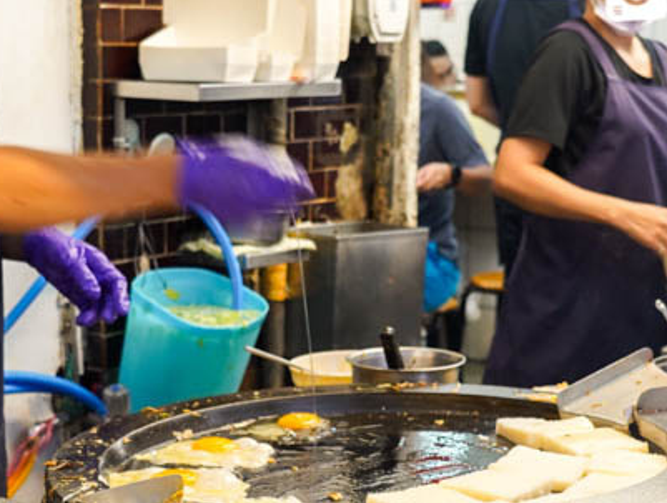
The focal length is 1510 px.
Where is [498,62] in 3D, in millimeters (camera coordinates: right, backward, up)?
(660, -6109, 754)

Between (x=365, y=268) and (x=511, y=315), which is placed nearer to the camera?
(x=511, y=315)

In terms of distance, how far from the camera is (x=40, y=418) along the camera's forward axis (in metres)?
4.07

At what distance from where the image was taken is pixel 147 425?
217 centimetres

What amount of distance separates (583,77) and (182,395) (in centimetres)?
124

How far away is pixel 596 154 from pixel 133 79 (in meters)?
1.35

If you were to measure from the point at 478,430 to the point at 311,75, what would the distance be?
2222mm

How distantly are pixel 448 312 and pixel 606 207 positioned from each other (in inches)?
148

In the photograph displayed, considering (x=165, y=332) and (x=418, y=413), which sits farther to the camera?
(x=165, y=332)

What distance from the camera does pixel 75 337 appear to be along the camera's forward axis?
4.17 metres

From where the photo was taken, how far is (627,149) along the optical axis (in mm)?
3711

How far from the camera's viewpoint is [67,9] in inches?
163

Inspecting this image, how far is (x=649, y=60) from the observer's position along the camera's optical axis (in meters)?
3.87

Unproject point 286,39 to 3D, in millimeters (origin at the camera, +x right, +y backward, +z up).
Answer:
(-130, -4293, 593)

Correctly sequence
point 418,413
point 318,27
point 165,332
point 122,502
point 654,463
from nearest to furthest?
1. point 122,502
2. point 654,463
3. point 418,413
4. point 165,332
5. point 318,27

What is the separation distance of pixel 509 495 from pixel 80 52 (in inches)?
106

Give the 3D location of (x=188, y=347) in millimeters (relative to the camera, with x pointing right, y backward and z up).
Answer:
(-347, -3634, -230)

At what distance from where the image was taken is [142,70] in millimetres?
4233

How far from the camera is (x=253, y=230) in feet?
6.91

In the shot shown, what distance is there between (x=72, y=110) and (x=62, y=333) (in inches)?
23.9

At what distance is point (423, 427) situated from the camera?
235cm

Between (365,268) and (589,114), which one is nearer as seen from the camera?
(589,114)

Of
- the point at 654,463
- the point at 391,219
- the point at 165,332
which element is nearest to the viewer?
the point at 654,463
